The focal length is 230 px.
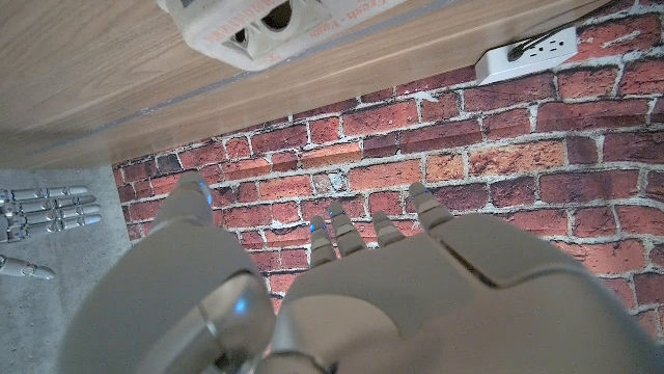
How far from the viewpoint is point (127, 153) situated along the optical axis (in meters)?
0.760

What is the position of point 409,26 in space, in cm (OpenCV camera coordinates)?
(12.0, -22.3, 33.7)

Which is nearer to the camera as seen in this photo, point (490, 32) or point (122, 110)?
point (490, 32)

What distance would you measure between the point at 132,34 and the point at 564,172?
77.7cm

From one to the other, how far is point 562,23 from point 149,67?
673mm

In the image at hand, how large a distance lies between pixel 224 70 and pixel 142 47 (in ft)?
0.345

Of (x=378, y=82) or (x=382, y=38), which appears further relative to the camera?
(x=378, y=82)

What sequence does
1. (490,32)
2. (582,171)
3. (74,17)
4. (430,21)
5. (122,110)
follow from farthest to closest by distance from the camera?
1. (582,171)
2. (122,110)
3. (490,32)
4. (430,21)
5. (74,17)

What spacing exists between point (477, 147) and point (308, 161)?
0.429 meters

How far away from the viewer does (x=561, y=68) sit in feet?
1.609

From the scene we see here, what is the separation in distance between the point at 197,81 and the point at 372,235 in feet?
1.663

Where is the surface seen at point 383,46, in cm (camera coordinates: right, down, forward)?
(9.2, -22.0, 37.7)

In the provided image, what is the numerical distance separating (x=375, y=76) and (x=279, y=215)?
446 millimetres

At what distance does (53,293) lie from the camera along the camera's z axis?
2.582 ft

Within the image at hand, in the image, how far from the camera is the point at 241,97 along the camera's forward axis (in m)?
0.474

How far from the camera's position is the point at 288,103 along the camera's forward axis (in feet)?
1.854

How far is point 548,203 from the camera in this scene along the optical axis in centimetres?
51.2

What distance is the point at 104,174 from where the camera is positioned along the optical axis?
0.905 meters

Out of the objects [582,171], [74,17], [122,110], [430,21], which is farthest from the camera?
[582,171]

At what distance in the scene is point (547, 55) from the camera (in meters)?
0.429

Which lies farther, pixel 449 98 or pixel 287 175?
pixel 287 175

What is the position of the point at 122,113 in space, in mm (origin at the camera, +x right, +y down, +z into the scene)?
(-401, -143, 454)

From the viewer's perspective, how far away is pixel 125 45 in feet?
0.891
